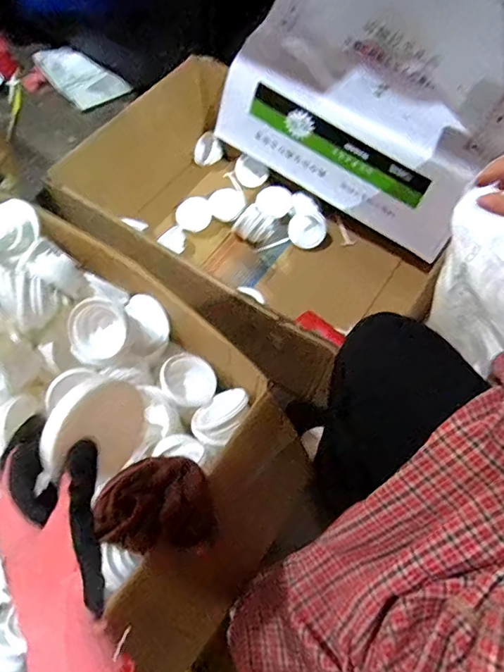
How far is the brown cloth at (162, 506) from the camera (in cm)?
51.3
